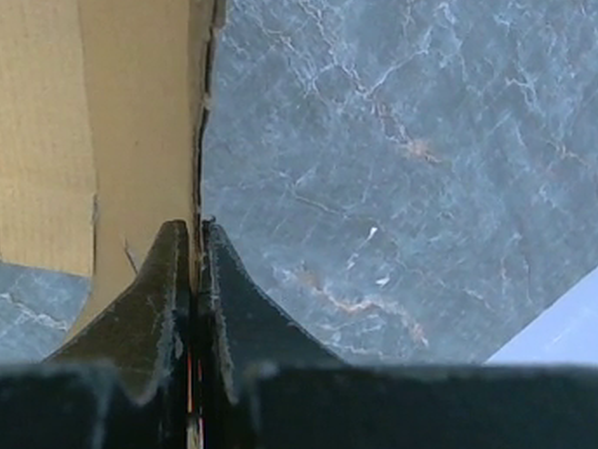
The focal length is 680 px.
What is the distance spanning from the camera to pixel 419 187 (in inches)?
16.76

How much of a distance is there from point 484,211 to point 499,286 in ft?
0.301

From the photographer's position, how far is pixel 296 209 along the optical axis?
37.3 centimetres

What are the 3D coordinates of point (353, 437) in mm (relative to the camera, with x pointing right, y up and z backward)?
(2, -10, -34)

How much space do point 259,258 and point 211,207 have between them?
5.3 centimetres

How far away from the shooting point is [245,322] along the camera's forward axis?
0.093 meters

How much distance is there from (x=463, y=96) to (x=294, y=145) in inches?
4.62

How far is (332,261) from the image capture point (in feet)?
1.364

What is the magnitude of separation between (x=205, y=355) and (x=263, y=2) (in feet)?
0.782

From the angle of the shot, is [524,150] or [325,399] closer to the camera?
[325,399]

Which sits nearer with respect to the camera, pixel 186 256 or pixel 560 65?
pixel 186 256

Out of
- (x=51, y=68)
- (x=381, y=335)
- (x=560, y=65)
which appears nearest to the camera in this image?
(x=51, y=68)

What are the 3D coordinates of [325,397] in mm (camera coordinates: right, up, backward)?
(1, -8, -35)

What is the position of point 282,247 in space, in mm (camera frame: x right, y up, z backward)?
(-10, -13, -383)

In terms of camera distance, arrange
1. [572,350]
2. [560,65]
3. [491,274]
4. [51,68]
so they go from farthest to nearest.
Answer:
[572,350], [491,274], [560,65], [51,68]

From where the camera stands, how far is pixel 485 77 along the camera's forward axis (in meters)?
0.408

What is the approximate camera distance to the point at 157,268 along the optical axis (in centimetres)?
11.4

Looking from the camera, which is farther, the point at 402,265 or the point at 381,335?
the point at 381,335

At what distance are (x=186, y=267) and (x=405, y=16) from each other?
0.264 meters

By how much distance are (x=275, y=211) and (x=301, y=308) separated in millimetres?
83

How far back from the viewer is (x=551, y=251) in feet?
1.866

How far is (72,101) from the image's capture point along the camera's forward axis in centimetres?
26.3

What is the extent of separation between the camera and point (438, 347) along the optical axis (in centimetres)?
54.6
